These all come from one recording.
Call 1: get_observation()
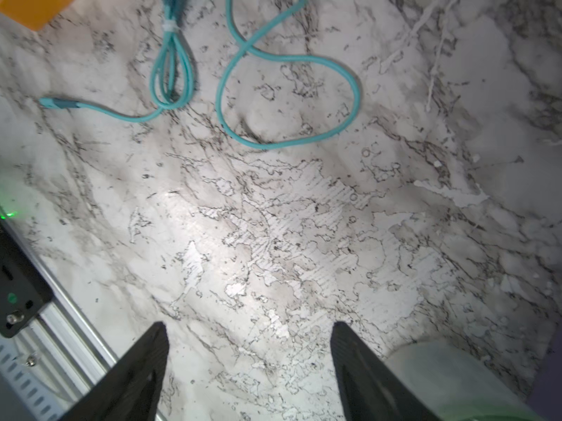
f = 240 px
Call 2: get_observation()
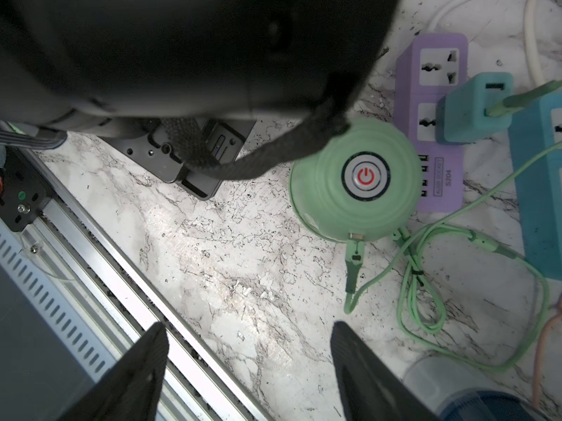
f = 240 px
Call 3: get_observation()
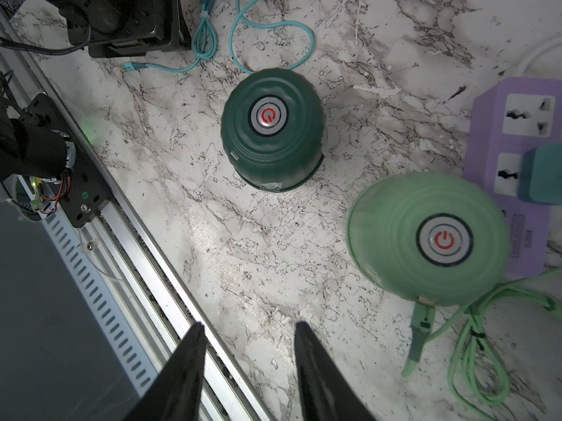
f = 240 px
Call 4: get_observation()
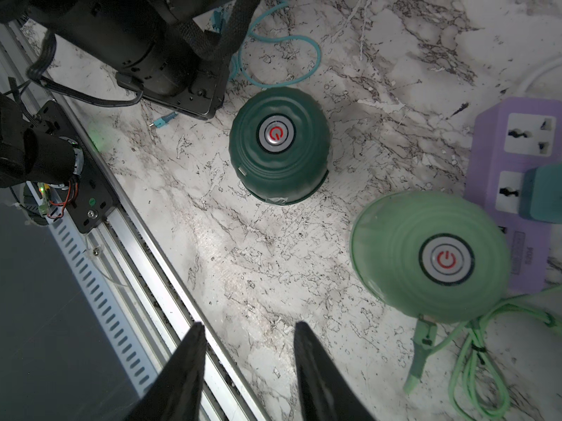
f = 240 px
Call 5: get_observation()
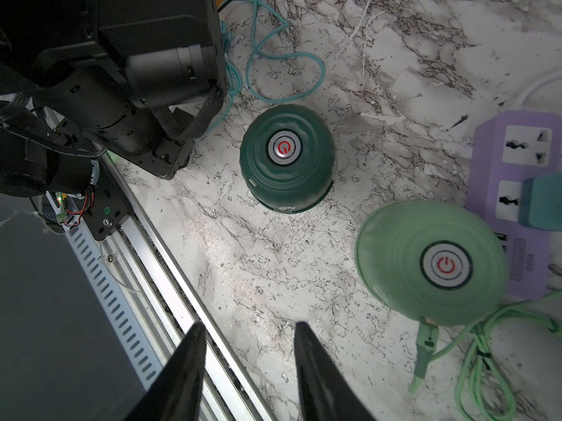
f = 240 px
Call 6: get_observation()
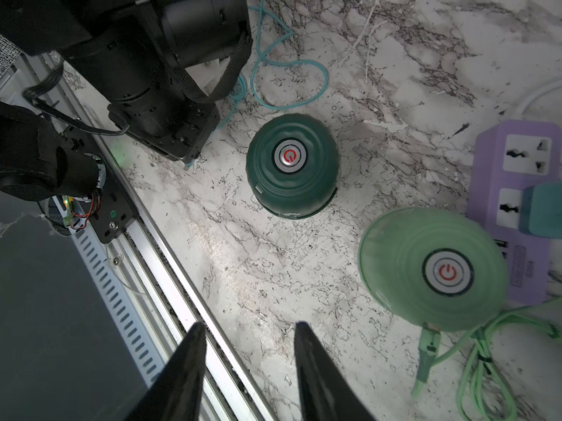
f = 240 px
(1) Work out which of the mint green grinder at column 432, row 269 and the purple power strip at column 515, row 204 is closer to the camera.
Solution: mint green grinder
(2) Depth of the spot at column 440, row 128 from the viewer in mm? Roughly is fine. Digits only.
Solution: 293
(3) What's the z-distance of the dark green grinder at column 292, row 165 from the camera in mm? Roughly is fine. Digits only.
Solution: 189
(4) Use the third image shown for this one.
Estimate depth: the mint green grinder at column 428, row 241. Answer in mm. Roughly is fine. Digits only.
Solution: 155
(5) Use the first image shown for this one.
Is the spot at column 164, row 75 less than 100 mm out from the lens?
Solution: No
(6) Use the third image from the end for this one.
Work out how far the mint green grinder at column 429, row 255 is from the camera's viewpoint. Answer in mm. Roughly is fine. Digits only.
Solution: 160
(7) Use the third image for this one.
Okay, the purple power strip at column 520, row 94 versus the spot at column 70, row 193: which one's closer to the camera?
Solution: purple power strip at column 520, row 94
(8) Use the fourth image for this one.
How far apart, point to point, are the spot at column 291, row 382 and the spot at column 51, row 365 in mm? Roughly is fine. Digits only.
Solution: 341
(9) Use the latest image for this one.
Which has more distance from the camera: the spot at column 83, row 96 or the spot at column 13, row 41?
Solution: spot at column 83, row 96
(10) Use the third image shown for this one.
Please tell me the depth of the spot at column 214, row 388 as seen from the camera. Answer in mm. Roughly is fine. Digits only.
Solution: 275
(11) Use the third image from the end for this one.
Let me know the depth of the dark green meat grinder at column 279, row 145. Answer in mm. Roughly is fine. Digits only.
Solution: 169
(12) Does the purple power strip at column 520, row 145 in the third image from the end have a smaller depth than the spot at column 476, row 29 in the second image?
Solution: Yes
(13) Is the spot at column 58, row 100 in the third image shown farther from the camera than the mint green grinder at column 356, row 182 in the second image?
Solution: Yes
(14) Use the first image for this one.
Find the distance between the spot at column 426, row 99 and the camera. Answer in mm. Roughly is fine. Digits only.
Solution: 175
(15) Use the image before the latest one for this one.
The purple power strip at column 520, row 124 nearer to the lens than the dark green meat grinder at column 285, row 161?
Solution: No
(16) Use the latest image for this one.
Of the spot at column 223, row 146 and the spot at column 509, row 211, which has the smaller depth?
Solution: spot at column 509, row 211
